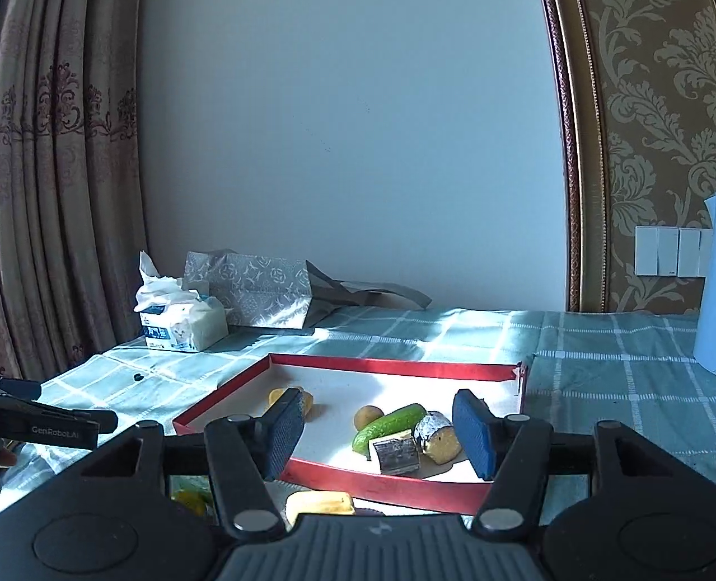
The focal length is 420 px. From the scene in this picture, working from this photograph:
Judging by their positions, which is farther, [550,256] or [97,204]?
[97,204]

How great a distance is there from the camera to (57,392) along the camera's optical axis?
51.7 cm

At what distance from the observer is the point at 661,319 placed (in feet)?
1.744

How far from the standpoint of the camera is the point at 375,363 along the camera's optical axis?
47.5cm

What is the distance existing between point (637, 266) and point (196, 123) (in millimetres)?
1165

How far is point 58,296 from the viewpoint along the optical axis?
37.01 inches

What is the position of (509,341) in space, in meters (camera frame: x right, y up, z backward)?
(0.214, -0.073, -0.563)

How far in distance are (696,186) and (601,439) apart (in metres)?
0.745

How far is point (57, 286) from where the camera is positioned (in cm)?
93.6

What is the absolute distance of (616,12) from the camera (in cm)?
52.1

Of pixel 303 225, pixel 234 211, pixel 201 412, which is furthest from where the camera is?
pixel 234 211

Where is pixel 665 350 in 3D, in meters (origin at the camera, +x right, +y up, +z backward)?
(0.409, -0.079, -0.445)

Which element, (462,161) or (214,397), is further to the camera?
(462,161)

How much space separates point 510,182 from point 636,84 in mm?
323

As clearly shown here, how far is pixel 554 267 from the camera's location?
764mm

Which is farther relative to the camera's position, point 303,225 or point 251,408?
point 303,225

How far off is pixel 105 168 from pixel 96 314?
17.10 inches

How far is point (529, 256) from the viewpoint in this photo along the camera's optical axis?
2.573ft

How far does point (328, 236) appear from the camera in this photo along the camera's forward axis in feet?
3.234

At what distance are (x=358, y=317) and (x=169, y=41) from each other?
1091 millimetres

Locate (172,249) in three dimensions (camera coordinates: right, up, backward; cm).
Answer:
(-59.8, 13.2, -125.1)

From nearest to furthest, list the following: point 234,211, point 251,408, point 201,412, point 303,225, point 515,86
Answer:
point 201,412 < point 251,408 < point 515,86 < point 303,225 < point 234,211

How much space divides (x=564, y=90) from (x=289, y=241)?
0.719m
